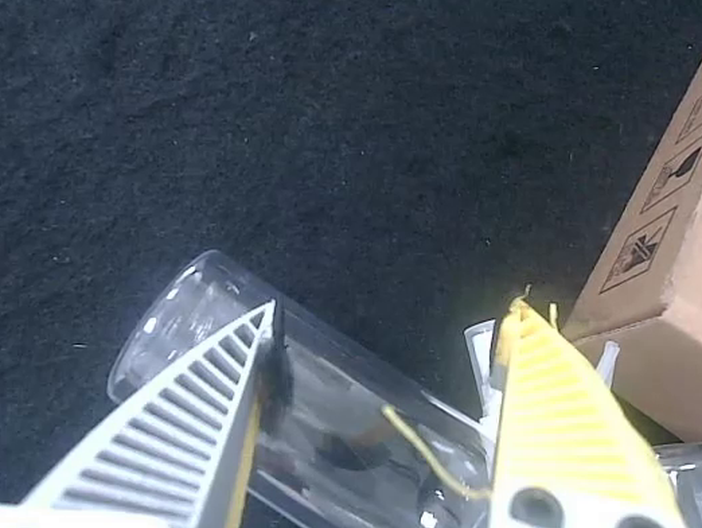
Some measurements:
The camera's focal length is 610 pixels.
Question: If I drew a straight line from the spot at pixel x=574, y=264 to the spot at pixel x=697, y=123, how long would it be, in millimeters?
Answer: 58 millimeters

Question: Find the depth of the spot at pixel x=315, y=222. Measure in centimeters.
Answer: 18.5 centimeters

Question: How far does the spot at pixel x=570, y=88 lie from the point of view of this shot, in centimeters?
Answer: 21.6 centimeters

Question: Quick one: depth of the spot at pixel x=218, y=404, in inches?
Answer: 3.7 inches

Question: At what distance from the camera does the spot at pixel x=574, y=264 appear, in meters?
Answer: 0.194 meters

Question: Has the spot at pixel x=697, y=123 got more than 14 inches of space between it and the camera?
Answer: Nope

